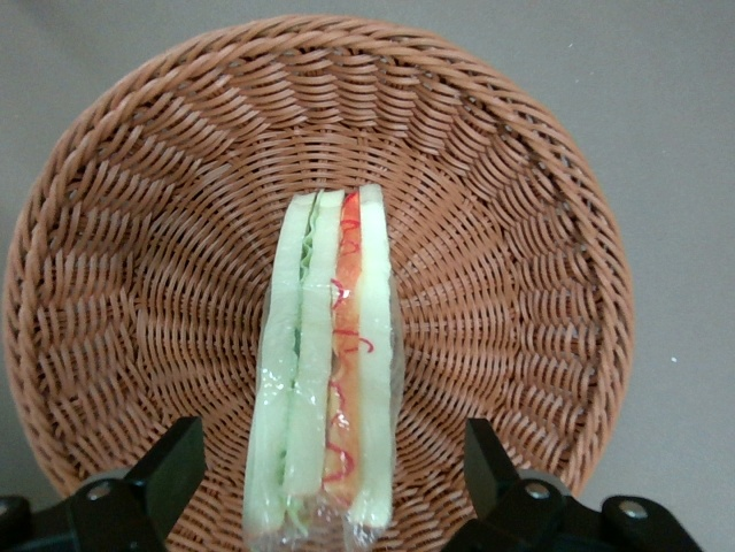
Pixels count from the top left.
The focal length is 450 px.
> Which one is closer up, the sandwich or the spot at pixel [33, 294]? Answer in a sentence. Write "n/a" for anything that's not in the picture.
The sandwich is nearer.
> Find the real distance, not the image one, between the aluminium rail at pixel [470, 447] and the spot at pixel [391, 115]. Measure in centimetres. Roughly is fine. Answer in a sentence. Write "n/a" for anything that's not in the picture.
n/a
